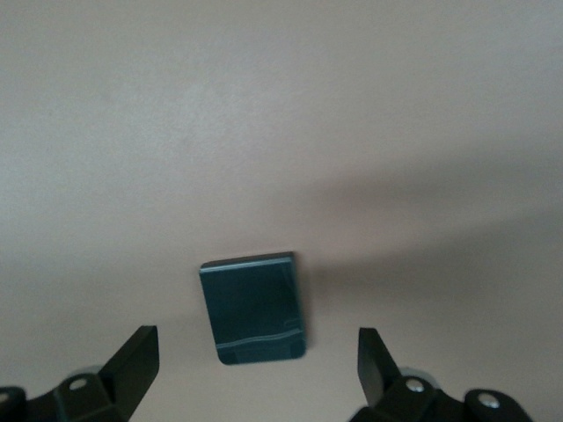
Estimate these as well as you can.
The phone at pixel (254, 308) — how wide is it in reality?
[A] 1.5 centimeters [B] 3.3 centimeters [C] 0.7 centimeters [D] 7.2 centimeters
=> D
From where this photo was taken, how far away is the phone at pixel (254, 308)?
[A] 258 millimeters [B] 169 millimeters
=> A
